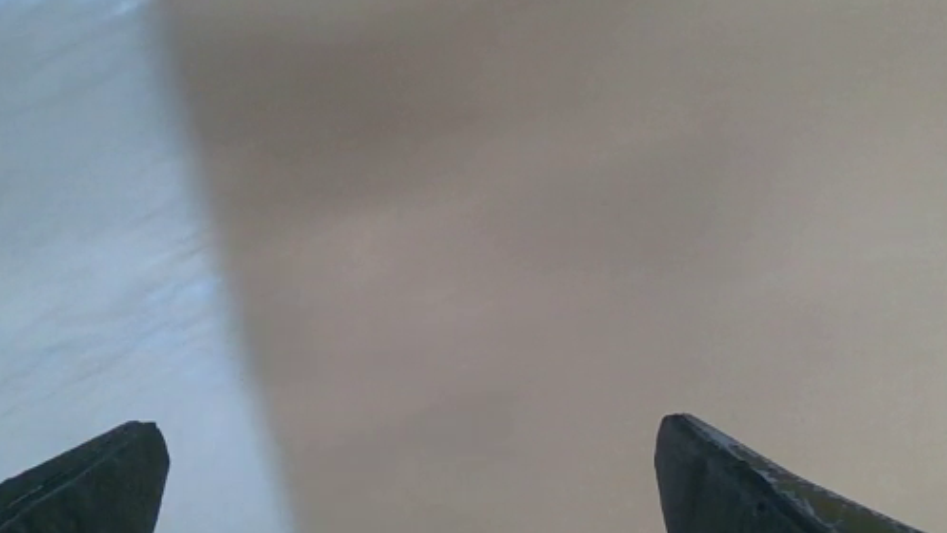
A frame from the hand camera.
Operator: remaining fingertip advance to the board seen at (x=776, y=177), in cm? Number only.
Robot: 10.0
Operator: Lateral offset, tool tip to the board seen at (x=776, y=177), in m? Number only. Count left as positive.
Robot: -0.100
